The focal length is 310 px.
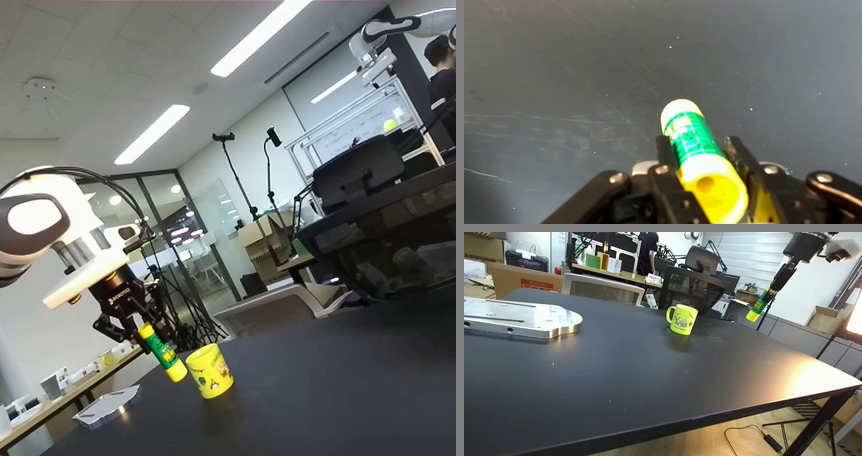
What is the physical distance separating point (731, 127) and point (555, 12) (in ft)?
0.797

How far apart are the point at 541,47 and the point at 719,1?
0.203 m

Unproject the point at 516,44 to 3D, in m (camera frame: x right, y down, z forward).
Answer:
(-0.170, -0.079, 0.354)

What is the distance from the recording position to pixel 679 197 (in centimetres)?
10.0

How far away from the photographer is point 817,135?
1.269ft

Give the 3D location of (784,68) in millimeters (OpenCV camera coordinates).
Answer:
(132, -48, 351)

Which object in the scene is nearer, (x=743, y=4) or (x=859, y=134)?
(x=743, y=4)

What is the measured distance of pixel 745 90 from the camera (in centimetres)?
36.5

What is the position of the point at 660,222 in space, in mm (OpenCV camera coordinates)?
(-1, 36, 102)

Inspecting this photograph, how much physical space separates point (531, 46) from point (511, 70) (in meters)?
0.044

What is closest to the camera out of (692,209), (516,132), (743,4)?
(692,209)

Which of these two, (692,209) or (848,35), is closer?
(692,209)

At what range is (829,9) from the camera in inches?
12.68

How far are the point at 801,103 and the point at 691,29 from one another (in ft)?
0.500

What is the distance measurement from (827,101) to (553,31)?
0.319m

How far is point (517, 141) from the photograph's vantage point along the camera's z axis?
1.365ft

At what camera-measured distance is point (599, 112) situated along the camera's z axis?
0.389 metres

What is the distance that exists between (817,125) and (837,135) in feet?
0.090

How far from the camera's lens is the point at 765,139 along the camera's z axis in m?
0.393

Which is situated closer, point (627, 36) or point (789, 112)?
point (627, 36)

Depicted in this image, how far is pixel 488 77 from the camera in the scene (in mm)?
375

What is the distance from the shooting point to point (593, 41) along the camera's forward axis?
348 mm

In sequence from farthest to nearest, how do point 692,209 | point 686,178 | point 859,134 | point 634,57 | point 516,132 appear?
point 516,132, point 859,134, point 634,57, point 686,178, point 692,209
